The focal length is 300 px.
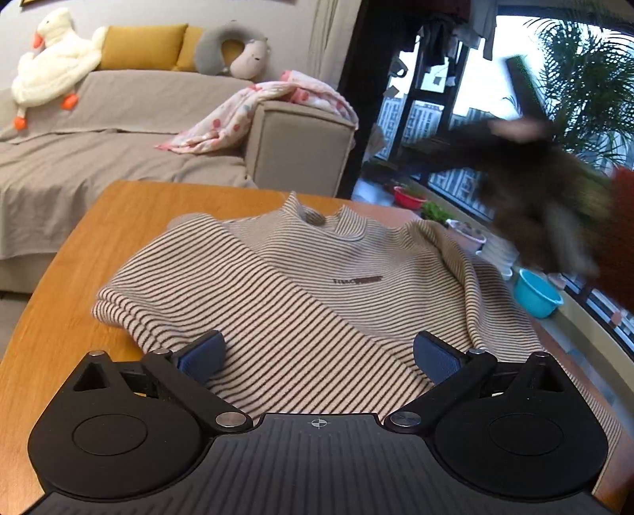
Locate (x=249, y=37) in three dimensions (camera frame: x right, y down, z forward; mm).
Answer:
(-305, -988, 1013)

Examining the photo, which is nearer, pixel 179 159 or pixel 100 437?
pixel 100 437

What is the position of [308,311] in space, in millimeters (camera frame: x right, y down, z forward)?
(-6, 30, 180)

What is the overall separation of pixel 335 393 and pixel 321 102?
82.2cm

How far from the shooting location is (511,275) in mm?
1770

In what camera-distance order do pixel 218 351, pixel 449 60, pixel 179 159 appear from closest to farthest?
pixel 218 351
pixel 179 159
pixel 449 60

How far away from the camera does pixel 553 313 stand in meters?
1.49

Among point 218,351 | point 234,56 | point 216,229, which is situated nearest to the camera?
point 218,351

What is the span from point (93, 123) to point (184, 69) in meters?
0.47

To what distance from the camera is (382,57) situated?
42.44 inches

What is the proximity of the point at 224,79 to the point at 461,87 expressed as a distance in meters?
2.43

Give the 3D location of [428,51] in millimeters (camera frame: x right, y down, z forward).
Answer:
(1062, -2023, 2194)

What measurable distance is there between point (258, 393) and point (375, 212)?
1.377 ft

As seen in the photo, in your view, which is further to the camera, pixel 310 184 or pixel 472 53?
pixel 472 53

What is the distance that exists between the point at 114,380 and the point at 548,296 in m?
2.10

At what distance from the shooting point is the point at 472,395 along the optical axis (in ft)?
0.24

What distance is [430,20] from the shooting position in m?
1.82

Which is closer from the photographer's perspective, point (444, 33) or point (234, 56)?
point (234, 56)

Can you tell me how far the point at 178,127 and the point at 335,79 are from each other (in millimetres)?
687

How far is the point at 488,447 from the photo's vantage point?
4.6 centimetres

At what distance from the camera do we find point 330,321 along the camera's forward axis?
0.18 meters

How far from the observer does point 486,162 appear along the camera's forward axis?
7.75 inches

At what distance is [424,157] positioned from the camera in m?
0.21
